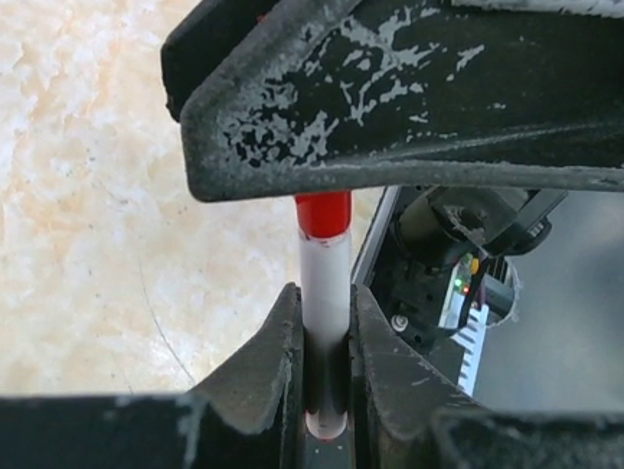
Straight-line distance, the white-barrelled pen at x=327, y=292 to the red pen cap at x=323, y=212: 0.019m.
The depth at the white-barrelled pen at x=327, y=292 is 0.105m.
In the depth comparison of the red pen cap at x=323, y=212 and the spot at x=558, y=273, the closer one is the red pen cap at x=323, y=212.
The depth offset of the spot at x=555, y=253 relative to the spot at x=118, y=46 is 0.096m.
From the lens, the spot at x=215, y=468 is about 0.047m away.
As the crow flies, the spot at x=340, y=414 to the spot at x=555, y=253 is 0.502m.
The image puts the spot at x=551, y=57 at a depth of 0.071m.
